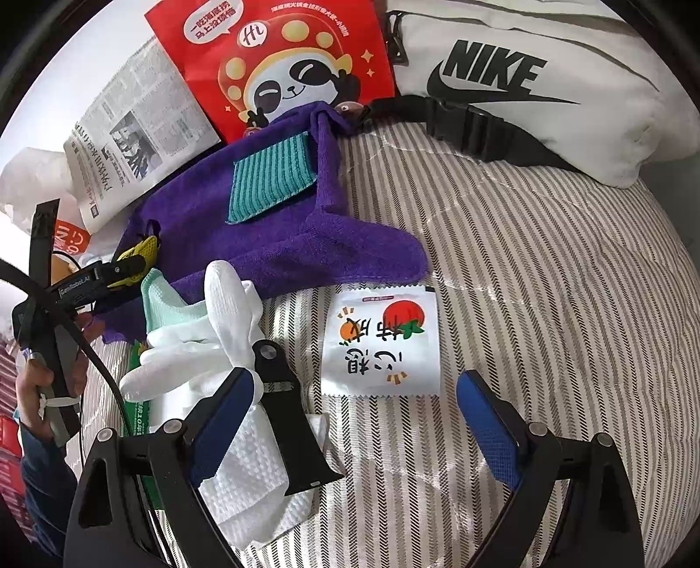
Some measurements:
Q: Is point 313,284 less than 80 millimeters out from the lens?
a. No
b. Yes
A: a. No
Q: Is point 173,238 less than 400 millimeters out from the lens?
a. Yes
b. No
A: a. Yes
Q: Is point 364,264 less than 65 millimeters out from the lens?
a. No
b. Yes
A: a. No
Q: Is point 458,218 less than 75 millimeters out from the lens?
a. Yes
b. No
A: b. No
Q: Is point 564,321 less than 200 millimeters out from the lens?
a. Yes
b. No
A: a. Yes
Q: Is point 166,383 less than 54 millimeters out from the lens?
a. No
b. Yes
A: a. No
